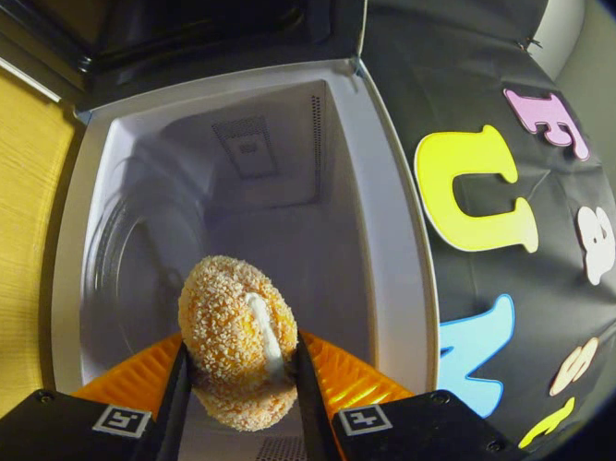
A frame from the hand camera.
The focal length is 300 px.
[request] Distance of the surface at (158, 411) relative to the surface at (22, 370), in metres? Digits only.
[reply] 0.155
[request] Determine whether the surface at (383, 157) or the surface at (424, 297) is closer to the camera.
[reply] surface at (424, 297)
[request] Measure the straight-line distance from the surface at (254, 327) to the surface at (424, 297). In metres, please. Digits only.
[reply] 0.081
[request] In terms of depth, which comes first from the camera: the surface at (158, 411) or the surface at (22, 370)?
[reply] surface at (158, 411)
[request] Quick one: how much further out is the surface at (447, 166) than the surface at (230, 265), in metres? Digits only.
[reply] 0.435
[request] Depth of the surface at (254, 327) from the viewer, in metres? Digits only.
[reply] 0.116
